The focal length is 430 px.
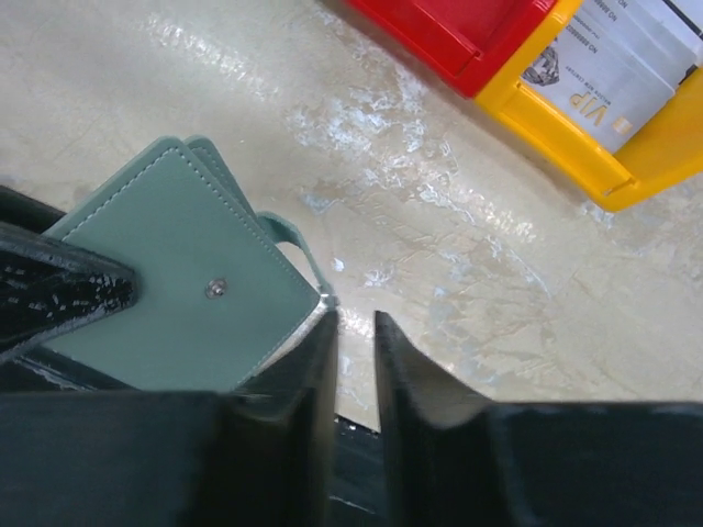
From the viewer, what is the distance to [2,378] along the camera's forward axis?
323mm

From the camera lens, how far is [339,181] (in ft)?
0.993

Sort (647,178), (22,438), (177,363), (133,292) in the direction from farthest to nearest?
1. (647,178)
2. (177,363)
3. (133,292)
4. (22,438)

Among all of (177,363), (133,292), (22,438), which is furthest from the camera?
(177,363)

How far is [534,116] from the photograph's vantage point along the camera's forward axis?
254 millimetres

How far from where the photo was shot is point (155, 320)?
0.482ft

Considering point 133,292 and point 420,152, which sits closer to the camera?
point 133,292

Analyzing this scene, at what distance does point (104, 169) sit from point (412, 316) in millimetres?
243

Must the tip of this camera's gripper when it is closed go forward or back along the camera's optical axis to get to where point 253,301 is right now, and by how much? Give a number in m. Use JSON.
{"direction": "forward", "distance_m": 0.022}

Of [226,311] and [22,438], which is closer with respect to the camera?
[22,438]

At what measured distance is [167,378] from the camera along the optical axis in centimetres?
16.2

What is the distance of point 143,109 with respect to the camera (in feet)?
0.954

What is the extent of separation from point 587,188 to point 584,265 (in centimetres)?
6.8

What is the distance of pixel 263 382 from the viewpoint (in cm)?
8.5

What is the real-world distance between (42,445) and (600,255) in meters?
0.349

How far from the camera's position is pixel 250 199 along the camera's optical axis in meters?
0.304

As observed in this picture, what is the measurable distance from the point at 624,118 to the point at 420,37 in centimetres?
14.7

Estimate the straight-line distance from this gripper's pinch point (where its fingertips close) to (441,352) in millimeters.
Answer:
197

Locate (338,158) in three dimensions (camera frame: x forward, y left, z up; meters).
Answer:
(0.299, 0.015, 0.077)

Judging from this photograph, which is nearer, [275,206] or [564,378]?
[275,206]

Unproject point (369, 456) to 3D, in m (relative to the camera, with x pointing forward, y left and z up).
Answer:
(0.344, -0.008, -0.149)

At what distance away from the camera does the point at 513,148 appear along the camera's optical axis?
0.299 metres

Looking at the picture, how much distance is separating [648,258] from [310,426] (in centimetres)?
33.8

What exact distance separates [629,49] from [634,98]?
2.9 centimetres

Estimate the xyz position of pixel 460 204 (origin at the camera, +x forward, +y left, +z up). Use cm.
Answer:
(30.7, -7.1, 4.6)

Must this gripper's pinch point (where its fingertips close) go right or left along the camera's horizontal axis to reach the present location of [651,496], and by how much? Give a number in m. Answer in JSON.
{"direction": "right", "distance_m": 0.021}

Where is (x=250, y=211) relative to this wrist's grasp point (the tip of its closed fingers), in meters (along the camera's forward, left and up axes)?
(0.012, 0.039, 0.040)
